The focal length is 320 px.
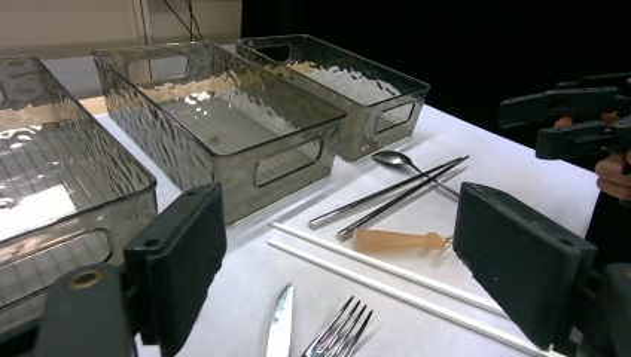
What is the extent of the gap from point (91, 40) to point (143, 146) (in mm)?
1394

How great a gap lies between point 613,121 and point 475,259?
28.2 cm

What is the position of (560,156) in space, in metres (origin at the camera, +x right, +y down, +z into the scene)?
(0.181, -0.016, 0.236)

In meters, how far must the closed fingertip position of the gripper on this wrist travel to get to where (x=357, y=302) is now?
0.149

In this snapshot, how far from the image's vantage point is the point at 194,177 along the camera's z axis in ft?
0.911

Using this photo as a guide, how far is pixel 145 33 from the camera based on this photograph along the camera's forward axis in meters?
1.477

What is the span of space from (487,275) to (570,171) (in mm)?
515

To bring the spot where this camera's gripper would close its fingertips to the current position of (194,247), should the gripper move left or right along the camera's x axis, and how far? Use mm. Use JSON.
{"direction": "left", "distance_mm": 39}

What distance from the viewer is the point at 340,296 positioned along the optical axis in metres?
0.246

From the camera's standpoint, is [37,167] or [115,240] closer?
[115,240]

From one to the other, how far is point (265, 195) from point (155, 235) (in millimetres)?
229

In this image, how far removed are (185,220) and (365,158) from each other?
1.154 feet

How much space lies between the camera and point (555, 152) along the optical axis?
0.235 metres

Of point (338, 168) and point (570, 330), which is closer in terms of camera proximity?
point (570, 330)

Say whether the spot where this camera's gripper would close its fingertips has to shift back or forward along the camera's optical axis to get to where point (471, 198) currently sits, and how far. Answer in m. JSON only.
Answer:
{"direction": "back", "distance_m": 0.027}

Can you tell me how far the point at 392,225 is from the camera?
1.048 feet

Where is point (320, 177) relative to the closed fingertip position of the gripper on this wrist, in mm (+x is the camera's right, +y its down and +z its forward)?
(-3, -9, 244)

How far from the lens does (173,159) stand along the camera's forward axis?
0.299 metres

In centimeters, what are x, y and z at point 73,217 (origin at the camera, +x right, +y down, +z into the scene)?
(-12.9, 2.1, 17.1)

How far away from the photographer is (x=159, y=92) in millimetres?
443

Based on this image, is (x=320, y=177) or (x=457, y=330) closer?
(x=457, y=330)

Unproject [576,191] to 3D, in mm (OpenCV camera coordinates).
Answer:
(351, 17, 429)

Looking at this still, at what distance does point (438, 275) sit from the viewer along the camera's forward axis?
0.907 feet

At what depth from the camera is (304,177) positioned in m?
0.333

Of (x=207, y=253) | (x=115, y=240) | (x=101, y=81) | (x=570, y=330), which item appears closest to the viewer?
(x=570, y=330)

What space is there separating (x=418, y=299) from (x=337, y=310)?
2.65 inches

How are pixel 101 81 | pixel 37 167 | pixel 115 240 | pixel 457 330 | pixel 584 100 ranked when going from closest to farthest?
1. pixel 115 240
2. pixel 457 330
3. pixel 584 100
4. pixel 37 167
5. pixel 101 81
